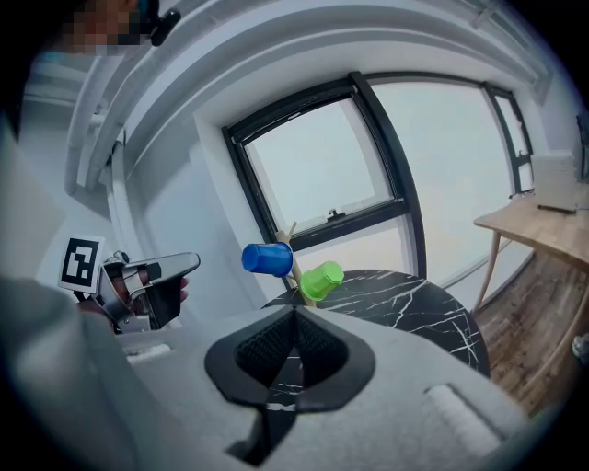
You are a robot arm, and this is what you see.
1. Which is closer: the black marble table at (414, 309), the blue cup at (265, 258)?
blue cup
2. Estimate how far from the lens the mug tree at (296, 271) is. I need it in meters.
0.31
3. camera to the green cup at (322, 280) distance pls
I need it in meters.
0.26
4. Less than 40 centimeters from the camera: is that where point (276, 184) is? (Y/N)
N
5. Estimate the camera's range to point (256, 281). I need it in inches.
25
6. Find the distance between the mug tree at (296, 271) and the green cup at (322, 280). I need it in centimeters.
7
